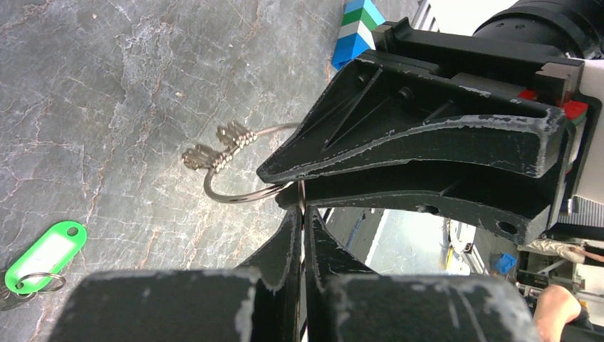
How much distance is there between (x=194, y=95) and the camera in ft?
0.875

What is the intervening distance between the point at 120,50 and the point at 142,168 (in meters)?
0.088

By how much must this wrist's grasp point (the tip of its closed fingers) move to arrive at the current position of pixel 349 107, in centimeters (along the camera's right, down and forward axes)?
(2.4, -5.2, 0.9)

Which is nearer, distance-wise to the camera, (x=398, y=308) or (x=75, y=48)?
(x=398, y=308)

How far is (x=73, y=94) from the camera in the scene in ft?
0.673

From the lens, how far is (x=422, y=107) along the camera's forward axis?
13.4 centimetres

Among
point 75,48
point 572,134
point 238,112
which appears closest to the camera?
point 572,134

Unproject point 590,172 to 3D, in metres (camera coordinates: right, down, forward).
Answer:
(0.107, 0.000, 0.116)

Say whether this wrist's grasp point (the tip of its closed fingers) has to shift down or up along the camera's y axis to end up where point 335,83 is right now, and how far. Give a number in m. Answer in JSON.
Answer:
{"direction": "up", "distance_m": 0.065}

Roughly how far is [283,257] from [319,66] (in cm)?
33.5

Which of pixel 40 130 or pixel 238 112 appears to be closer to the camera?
pixel 40 130

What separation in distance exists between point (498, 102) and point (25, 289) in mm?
269

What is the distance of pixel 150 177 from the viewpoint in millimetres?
242

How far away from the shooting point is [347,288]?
32mm

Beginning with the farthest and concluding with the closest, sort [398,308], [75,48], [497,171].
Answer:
[75,48] → [497,171] → [398,308]

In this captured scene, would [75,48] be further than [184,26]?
No

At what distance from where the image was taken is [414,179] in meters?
0.144

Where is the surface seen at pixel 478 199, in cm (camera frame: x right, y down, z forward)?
(7.1, 1.2, 12.7)

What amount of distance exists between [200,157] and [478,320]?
26.8cm

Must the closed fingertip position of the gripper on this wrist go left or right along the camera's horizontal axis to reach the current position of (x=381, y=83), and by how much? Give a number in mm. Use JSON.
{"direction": "right", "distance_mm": 37}

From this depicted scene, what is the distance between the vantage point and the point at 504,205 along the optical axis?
122 mm

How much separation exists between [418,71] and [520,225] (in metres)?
0.074

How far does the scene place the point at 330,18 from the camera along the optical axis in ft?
1.292

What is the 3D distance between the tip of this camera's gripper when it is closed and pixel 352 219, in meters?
0.301

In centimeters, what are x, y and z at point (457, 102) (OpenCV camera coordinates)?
(5.7, -2.6, 11.6)

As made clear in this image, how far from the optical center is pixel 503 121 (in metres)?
0.097

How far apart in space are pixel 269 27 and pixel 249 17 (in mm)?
26
